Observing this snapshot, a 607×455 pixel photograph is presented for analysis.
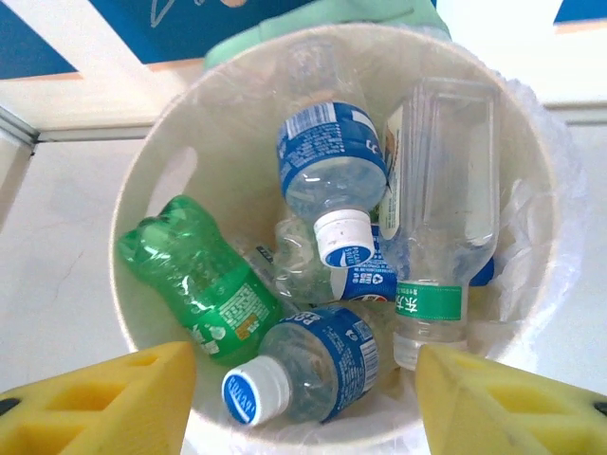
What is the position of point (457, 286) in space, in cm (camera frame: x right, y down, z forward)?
(8.4, 3.2, 20.0)

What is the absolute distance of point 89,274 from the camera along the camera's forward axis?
1.980 feet

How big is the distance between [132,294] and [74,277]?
0.466 m

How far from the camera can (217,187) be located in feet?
1.100

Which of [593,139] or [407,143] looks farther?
[593,139]

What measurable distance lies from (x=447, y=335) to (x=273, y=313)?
110 millimetres

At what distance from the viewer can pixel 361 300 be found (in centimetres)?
25.5

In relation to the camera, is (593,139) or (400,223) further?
(593,139)

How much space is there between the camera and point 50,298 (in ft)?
1.990

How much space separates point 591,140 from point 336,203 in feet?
1.532

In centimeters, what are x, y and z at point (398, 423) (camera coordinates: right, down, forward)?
(4.3, 8.7, 16.4)

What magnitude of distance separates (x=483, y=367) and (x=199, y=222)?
194 mm

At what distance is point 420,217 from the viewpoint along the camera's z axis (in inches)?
7.98

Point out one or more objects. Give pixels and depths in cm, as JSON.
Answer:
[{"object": "green bottle", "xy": [194, 275], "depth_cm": 23.4}, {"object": "blue-labelled bottle", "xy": [327, 166], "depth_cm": 19.9}, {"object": "bin", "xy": [222, 115], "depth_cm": 29.1}]

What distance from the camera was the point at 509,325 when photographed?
0.554 feet

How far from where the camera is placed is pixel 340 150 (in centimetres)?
20.1

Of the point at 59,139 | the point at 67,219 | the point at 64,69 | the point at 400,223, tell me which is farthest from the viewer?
the point at 59,139

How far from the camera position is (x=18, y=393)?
0.216 ft
